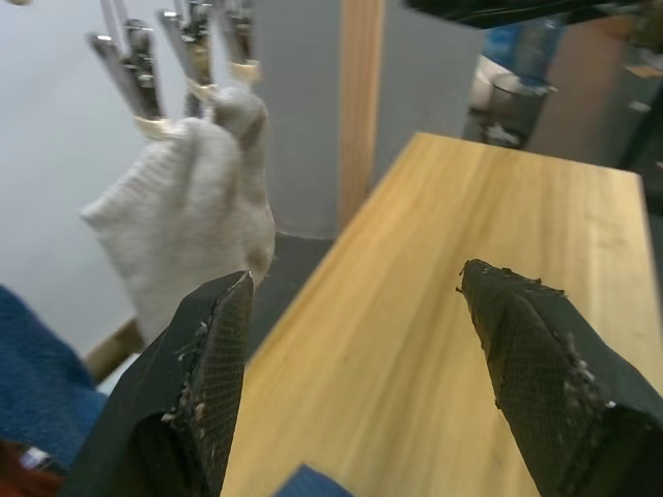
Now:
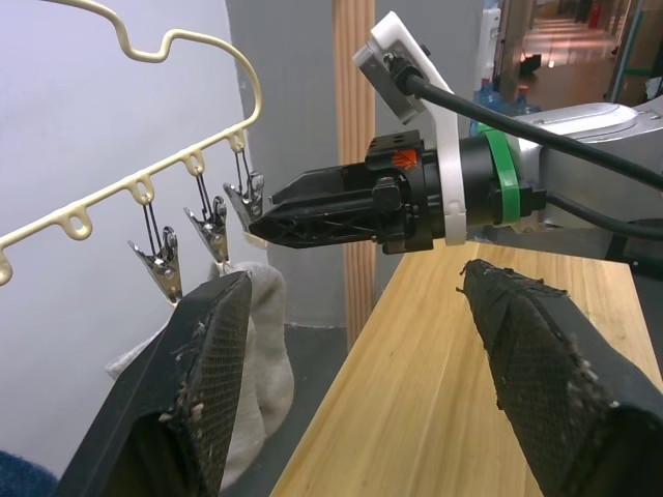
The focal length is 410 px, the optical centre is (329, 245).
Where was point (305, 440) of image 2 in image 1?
[287, 317]
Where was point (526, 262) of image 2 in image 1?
[531, 167]
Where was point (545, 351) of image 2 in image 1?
on the gripper
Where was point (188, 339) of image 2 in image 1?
on the gripper
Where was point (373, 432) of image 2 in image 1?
[357, 314]
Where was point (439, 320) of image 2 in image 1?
[434, 215]
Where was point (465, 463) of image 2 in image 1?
[448, 346]
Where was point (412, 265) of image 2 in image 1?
[411, 162]
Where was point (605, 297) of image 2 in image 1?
[608, 205]
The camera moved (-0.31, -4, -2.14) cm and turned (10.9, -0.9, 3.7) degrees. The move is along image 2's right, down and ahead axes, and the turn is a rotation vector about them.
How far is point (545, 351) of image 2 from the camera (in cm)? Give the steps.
Same point in image 1: it moves with the camera, so can't triangulate
Depth by eye ≈ 6.8 cm
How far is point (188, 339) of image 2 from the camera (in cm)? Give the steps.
Same point in image 1: it moves with the camera, so can't triangulate
Depth by eye ≈ 6.8 cm
